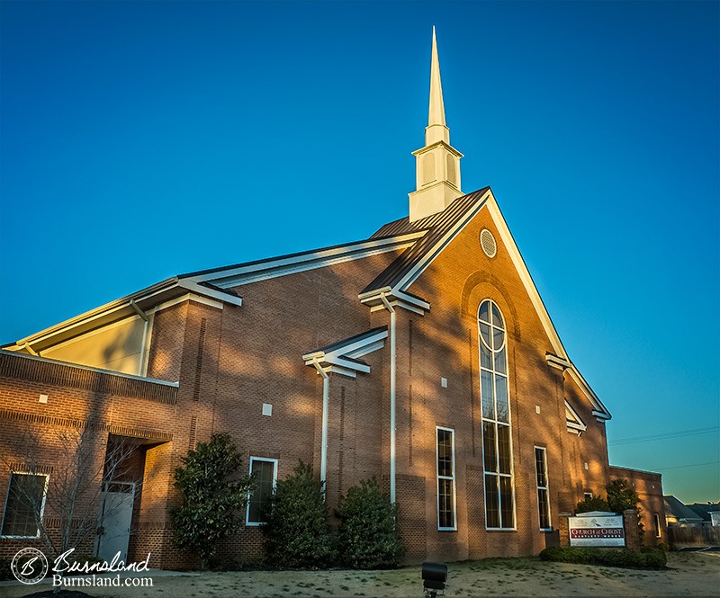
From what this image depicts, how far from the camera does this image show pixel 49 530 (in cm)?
1677

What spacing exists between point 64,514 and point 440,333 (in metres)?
15.3

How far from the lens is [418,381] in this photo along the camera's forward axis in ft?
82.2

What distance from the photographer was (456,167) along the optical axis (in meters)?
36.0

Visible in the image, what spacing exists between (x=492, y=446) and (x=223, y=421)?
40.2 ft

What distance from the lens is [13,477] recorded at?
1661 centimetres

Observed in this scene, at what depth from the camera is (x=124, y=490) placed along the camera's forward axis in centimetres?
2011

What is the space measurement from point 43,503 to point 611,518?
18.9 metres

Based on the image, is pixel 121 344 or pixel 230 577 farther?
pixel 121 344

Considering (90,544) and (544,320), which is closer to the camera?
(90,544)

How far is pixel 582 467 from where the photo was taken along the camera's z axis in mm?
36031

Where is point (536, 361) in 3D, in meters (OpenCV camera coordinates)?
(8.26, 2.90, 32.53)

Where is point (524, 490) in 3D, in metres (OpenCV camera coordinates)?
(6.83, 7.97, 28.95)

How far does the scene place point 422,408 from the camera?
24875 millimetres

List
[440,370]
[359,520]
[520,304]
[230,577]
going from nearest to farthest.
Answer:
1. [230,577]
2. [359,520]
3. [440,370]
4. [520,304]

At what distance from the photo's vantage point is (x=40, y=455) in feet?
55.5

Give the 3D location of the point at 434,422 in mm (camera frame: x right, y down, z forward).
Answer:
(2692, 4470, 25234)

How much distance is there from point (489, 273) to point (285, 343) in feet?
38.1

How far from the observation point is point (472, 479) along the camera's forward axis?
2627 cm

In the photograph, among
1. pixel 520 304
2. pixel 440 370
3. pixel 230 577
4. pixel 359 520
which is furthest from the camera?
pixel 520 304

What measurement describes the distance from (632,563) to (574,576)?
3.98 meters

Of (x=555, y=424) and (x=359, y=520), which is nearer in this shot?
(x=359, y=520)

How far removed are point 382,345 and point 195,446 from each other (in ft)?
25.7
